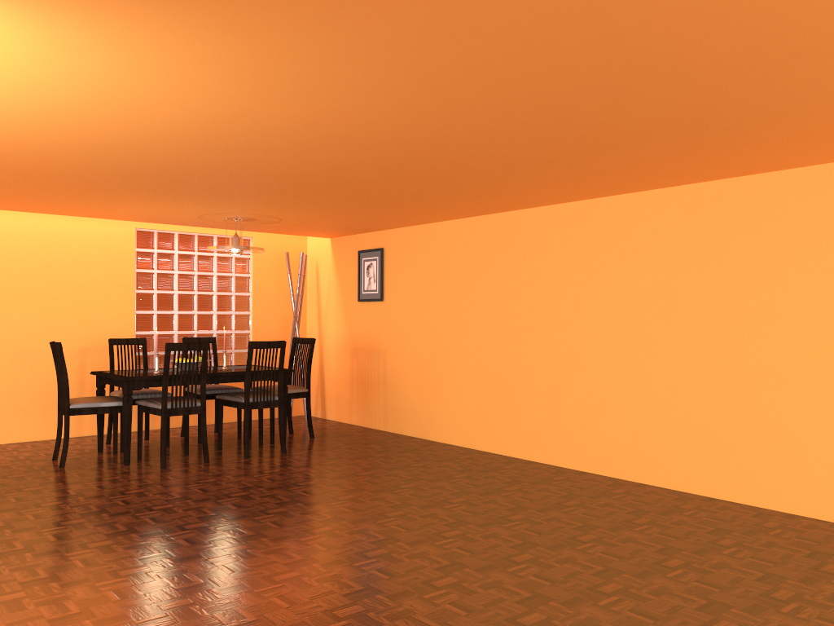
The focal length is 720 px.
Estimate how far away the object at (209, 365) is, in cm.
527.3
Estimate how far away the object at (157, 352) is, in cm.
504.4
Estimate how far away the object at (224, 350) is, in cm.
545.5
